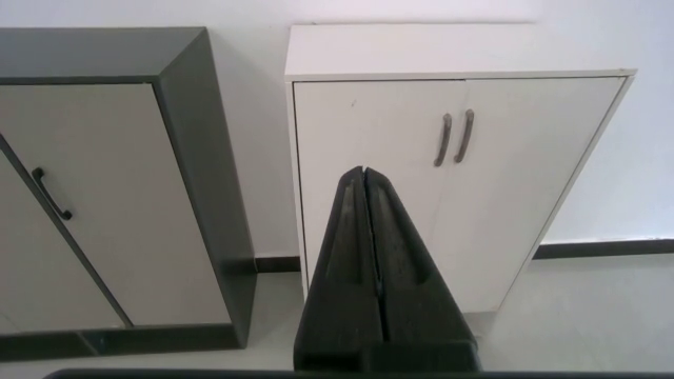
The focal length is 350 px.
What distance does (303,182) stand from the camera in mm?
561

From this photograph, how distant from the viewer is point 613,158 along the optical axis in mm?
928

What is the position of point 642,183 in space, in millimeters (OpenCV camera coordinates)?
(891, -31, 997)

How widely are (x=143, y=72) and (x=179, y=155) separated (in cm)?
12.1

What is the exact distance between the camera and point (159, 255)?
0.660 metres

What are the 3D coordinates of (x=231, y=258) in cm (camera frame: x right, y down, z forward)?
(-23.3, 14.6, 79.8)

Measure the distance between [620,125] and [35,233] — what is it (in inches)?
50.79

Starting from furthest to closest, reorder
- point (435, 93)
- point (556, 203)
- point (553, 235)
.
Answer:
point (553, 235)
point (556, 203)
point (435, 93)

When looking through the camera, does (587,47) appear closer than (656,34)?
Yes

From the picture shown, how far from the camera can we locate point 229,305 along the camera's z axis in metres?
0.788

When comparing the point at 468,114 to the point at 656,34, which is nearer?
the point at 468,114

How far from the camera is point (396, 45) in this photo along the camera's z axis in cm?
55.2

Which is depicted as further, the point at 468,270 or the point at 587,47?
the point at 468,270

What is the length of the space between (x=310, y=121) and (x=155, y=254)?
40.6cm

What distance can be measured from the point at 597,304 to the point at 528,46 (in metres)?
0.875

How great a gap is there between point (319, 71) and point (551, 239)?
104.3cm

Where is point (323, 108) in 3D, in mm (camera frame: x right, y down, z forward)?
(-13, -118, 480)

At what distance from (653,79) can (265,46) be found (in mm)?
878

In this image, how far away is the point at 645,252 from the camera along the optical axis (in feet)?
3.844

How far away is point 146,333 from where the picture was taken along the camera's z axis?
35.08 inches

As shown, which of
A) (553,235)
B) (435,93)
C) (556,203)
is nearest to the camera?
(435,93)

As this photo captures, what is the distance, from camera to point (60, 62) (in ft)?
1.605

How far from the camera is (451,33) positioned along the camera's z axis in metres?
0.626
